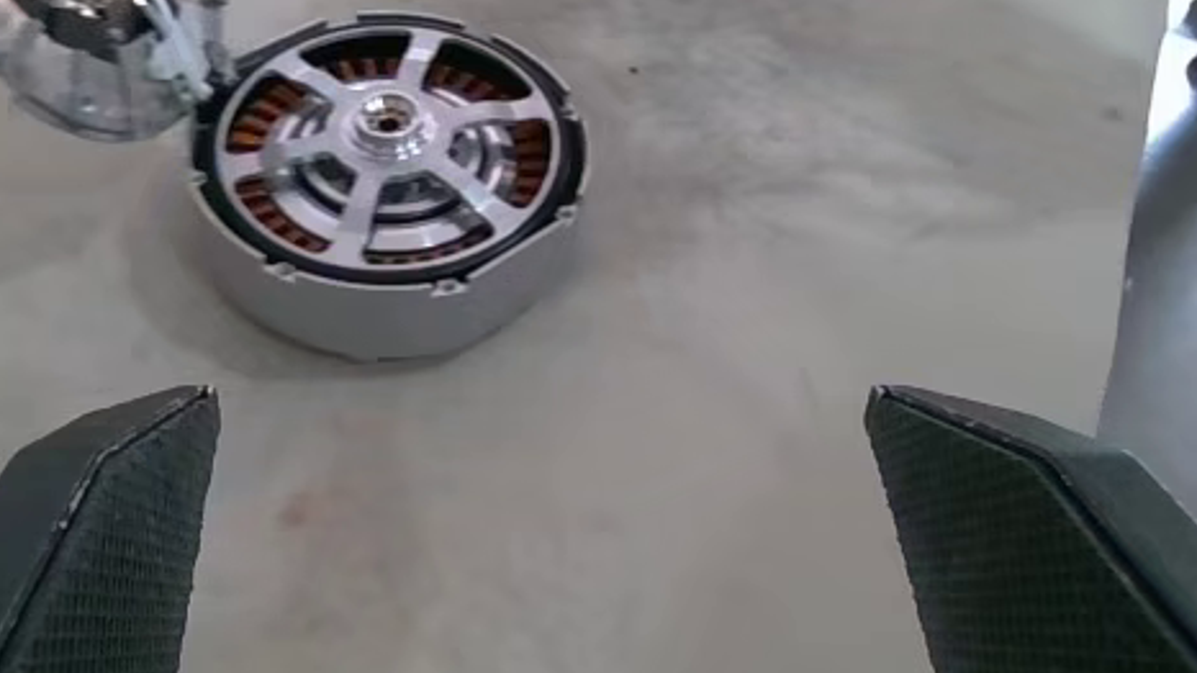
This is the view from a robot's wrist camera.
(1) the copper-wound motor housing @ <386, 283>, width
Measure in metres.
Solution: 0.088 m.
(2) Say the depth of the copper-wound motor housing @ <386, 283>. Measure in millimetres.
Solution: 213 mm.
